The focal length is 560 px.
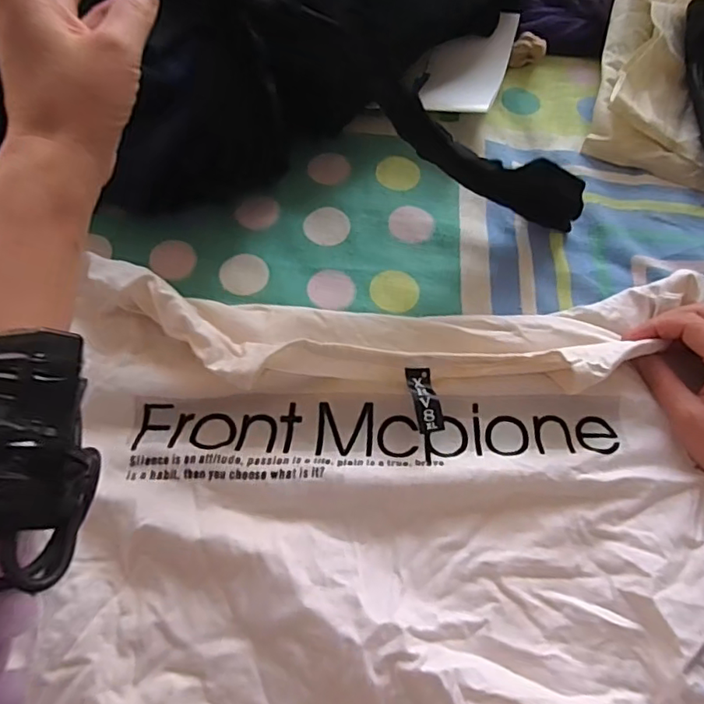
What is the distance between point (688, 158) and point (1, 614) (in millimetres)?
523

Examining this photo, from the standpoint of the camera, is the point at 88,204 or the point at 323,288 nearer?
the point at 88,204

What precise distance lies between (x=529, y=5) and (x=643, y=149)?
7.11 inches

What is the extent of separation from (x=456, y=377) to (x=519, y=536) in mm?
102

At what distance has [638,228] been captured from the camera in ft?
1.380

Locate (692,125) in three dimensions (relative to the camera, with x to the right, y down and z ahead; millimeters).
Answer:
(300, -199, 447)

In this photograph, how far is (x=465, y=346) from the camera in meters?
0.366

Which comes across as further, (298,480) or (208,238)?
(208,238)

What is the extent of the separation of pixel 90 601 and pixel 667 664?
12.65 inches

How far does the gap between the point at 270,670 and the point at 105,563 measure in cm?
11.4

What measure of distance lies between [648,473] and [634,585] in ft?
0.216

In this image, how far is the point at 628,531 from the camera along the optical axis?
1.112 ft

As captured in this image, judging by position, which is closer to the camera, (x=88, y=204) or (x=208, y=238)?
(x=88, y=204)

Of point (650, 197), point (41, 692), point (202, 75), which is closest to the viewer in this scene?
point (41, 692)

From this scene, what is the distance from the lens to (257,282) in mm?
419

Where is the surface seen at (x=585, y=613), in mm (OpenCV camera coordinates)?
(135, 147, 324)

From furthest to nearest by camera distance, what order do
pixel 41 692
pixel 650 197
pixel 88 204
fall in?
pixel 650 197
pixel 41 692
pixel 88 204

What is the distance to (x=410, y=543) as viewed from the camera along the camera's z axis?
0.346m

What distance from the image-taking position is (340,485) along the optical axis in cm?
34.6

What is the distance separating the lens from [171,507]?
0.355m

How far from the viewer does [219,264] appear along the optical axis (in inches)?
16.94

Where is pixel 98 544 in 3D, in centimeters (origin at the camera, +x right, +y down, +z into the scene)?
(-14.4, 10.9, 35.2)

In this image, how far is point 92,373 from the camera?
0.382m
